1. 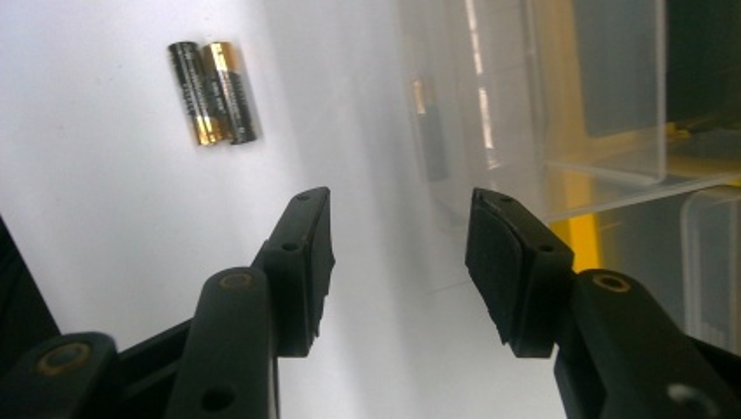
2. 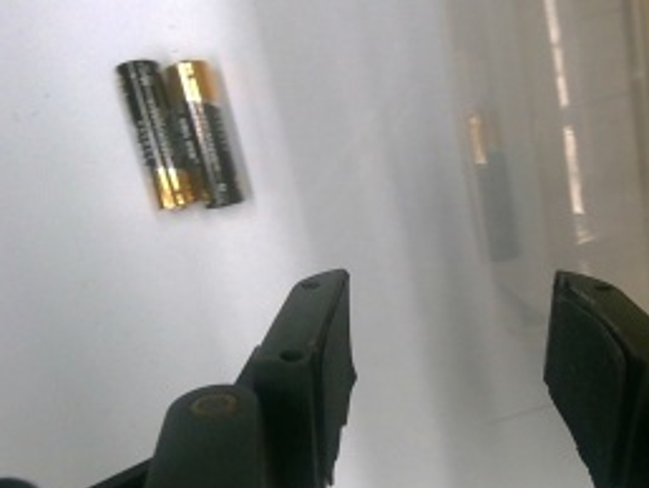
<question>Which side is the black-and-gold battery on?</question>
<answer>Left</answer>
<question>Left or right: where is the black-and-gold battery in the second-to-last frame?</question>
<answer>Left</answer>
